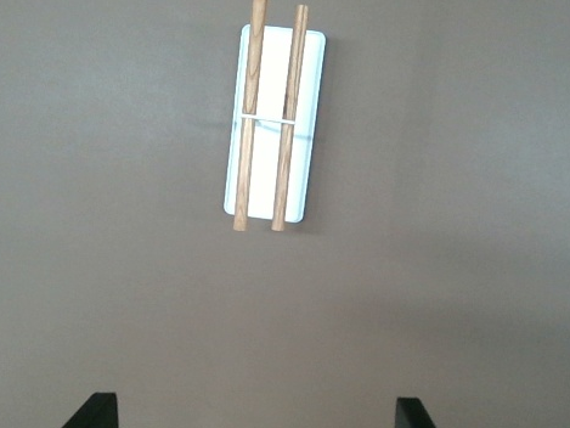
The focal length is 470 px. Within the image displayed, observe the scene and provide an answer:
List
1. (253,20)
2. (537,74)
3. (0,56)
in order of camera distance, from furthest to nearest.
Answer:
(0,56) > (537,74) > (253,20)

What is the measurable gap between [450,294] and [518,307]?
9.2 centimetres

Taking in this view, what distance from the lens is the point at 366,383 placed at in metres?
0.644

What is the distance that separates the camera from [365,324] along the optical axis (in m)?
0.636

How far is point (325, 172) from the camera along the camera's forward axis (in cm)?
62.2

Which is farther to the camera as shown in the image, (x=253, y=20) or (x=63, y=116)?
(x=63, y=116)

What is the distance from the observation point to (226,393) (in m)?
0.660

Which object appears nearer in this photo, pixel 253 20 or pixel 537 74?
pixel 253 20

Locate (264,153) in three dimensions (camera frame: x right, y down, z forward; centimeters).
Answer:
(-2.6, -7.4, 59.6)

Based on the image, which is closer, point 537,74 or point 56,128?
point 537,74

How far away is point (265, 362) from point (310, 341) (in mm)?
72

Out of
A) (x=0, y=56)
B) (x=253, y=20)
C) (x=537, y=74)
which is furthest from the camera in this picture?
(x=0, y=56)

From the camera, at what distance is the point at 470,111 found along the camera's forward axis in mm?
602

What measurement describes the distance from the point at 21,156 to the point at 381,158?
485 millimetres

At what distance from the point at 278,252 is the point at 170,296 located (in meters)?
0.164

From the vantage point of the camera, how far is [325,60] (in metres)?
0.609

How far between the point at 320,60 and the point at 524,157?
11.30 inches

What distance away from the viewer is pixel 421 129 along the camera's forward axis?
0.608m

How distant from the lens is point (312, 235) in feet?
2.069

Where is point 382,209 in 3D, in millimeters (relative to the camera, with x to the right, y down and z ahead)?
(128, -5, 621)

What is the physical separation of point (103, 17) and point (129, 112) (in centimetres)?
12.2

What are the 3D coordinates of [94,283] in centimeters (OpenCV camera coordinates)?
(-26.9, 9.9, 65.7)

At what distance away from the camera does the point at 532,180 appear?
603mm
